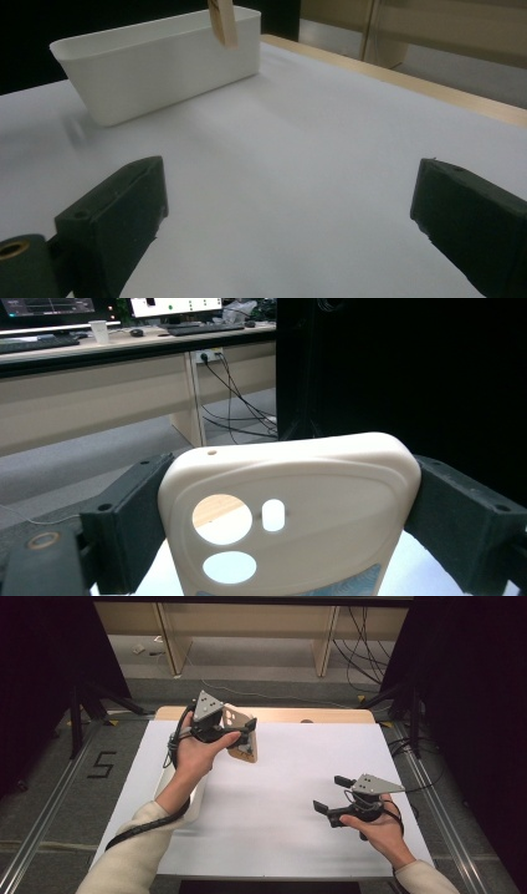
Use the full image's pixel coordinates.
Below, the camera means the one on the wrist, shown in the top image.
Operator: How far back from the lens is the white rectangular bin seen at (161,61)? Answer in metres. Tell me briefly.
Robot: The z-distance from the camera to the white rectangular bin seen at (161,61) is 0.347 metres.
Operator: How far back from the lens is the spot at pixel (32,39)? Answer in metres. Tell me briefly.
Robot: The z-distance from the camera to the spot at pixel (32,39) is 0.512 metres.
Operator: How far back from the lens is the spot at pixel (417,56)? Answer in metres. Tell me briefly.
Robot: The z-distance from the camera to the spot at pixel (417,56) is 2.189 metres.
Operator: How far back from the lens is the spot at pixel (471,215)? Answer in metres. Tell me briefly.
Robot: The z-distance from the camera to the spot at pixel (471,215) is 0.071 metres.
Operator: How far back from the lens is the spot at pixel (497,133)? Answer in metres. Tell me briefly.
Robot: The z-distance from the camera to the spot at pixel (497,133) is 0.305 metres.
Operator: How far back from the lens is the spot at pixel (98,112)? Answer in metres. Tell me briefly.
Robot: The z-distance from the camera to the spot at pixel (98,112) is 0.337 metres.
